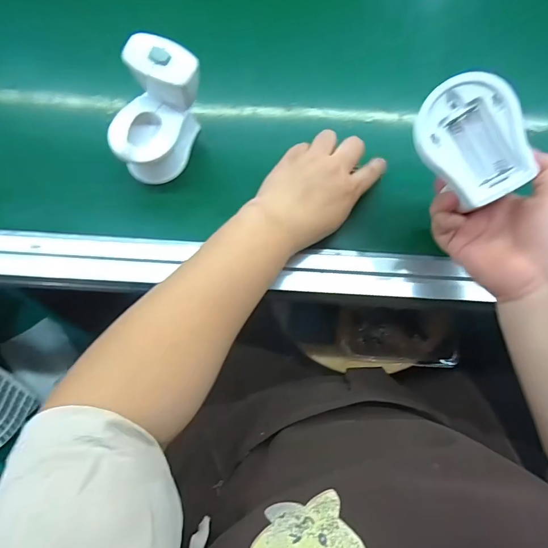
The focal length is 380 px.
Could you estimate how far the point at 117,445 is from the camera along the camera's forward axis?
0.715 ft

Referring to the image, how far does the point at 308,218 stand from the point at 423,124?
0.116m

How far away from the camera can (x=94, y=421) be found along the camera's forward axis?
8.59 inches

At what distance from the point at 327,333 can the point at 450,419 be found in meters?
0.193

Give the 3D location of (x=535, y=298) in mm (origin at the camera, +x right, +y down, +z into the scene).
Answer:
(198, 19, 289)

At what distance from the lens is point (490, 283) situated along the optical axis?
31.0 cm

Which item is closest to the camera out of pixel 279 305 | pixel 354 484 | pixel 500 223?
pixel 354 484

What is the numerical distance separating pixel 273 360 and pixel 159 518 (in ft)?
1.044

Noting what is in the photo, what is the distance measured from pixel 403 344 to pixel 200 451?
1.068 feet

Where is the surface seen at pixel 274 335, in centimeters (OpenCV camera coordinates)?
(0.1, 9.0, 55.8)

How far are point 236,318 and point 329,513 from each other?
149 mm

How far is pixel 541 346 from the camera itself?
292 mm

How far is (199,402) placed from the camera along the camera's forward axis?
28.8cm

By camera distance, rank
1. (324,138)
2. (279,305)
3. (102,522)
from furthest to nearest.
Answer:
1. (279,305)
2. (324,138)
3. (102,522)

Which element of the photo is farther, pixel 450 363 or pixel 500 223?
pixel 450 363

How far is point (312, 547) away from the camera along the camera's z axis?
22.0 centimetres

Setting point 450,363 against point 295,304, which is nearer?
point 450,363

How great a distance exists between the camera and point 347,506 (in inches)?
9.77

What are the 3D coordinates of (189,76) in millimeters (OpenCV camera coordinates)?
(-75, -176, 340)

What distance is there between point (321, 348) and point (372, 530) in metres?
0.334

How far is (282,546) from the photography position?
8.69 inches

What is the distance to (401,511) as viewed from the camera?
0.241 meters

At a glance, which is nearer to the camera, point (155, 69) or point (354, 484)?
point (354, 484)
